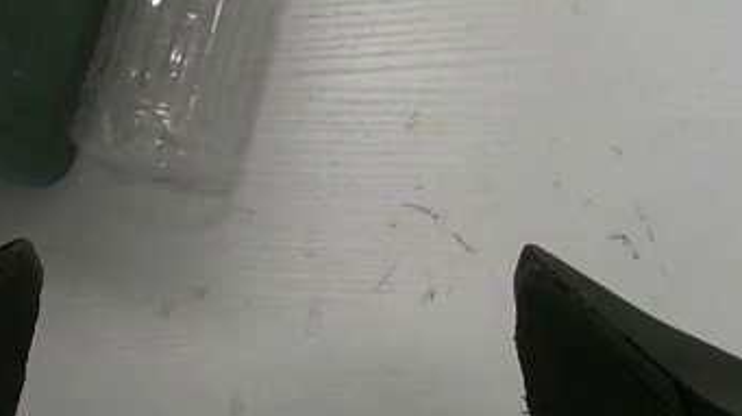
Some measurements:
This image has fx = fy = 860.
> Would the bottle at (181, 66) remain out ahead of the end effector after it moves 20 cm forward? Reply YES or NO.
NO
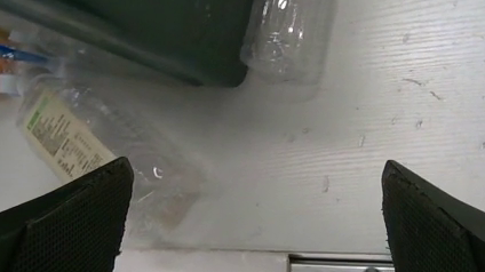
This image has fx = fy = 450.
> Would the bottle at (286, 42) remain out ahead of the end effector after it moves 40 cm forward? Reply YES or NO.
NO
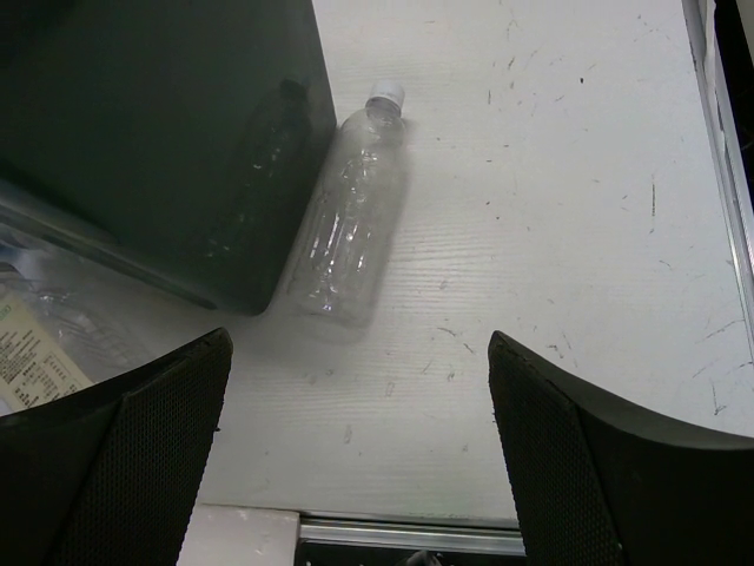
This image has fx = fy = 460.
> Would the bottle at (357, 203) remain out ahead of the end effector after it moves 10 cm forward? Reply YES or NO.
YES
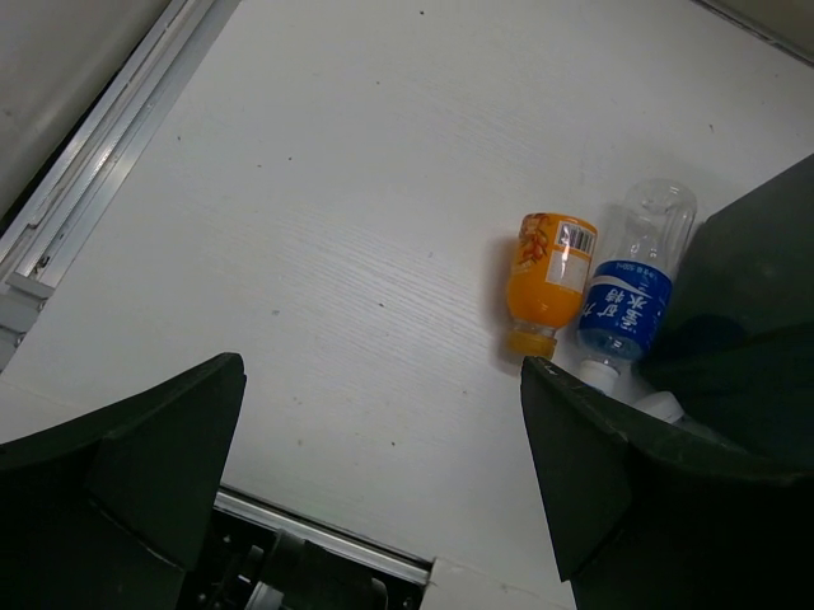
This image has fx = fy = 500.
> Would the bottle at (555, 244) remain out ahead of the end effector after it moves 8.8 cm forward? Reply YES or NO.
YES
